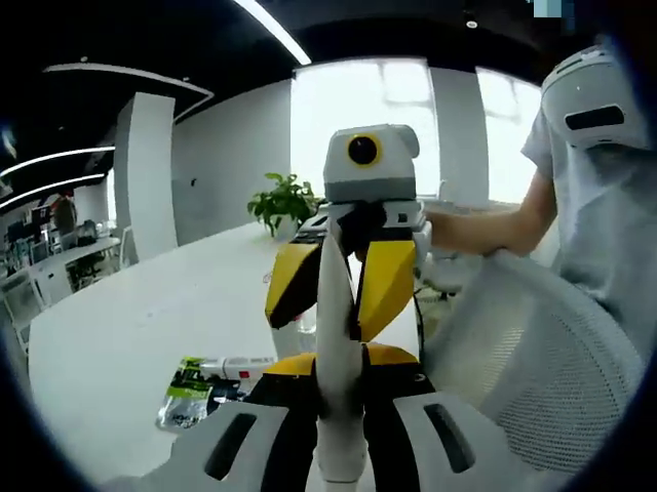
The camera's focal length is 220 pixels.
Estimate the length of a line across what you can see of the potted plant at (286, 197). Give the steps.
Physical size ≈ 31.1 cm
Edge pixels: (262, 222), (303, 181)
Apparent size = sqrt((303 - 262)^2 + (222 - 181)^2) = 58 px
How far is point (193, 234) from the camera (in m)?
3.08
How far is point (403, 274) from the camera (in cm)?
8.5
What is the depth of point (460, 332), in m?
0.24
